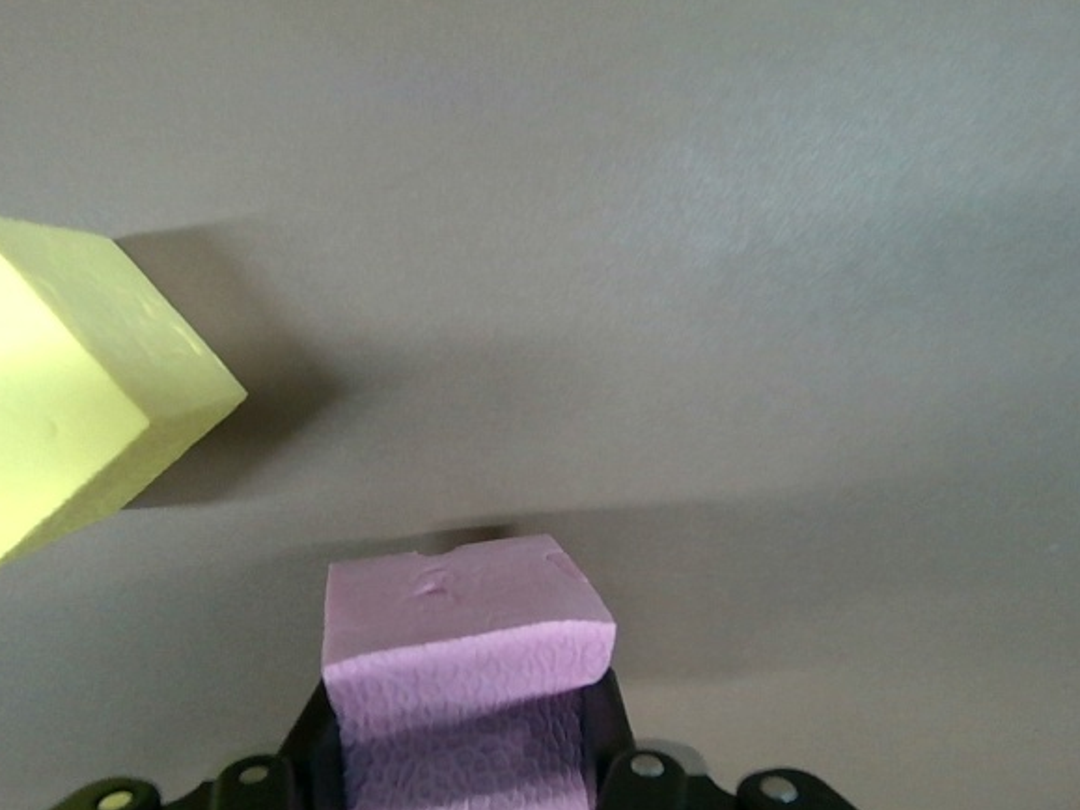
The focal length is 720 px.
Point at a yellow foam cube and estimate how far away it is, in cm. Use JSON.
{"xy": [68, 385], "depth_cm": 16.5}
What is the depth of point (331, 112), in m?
0.208
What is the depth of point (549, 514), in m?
0.227
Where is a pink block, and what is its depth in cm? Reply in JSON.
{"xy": [461, 652], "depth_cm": 13.7}
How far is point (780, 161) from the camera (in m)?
0.207
